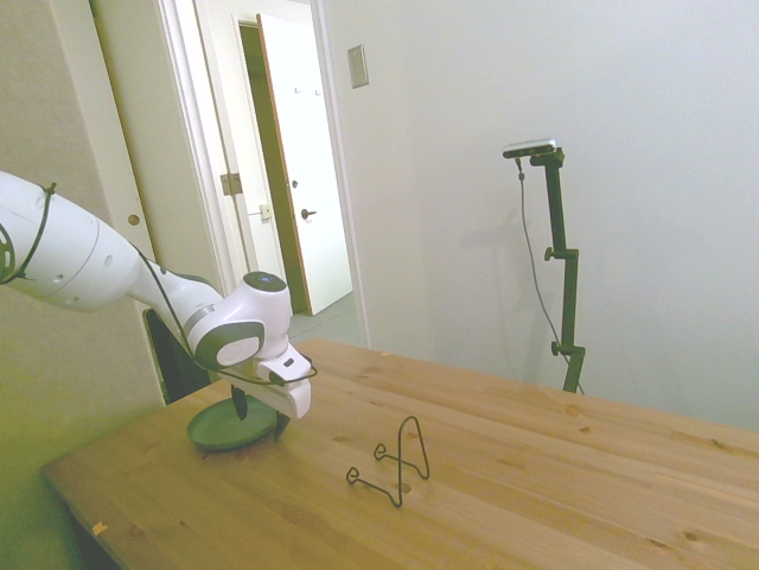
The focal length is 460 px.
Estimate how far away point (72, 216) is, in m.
0.484
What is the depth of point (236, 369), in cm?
85.8
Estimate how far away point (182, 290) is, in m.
0.735
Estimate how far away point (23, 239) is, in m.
0.441
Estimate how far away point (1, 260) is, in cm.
39.0
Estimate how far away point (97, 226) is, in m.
0.516
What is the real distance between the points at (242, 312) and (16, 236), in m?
0.313
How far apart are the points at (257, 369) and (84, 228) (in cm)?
37.3
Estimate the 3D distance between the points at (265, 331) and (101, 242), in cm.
28.6
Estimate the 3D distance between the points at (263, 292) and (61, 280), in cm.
28.1
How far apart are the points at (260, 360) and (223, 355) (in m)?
0.095
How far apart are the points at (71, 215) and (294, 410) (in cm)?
47.5
